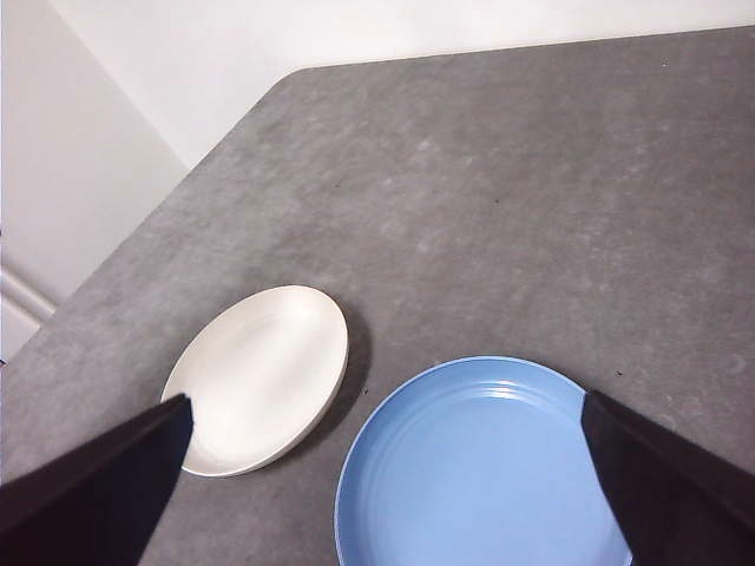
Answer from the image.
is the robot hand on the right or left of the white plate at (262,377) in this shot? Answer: right
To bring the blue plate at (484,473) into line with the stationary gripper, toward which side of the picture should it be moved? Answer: left
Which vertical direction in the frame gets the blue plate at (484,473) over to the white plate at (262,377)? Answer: up
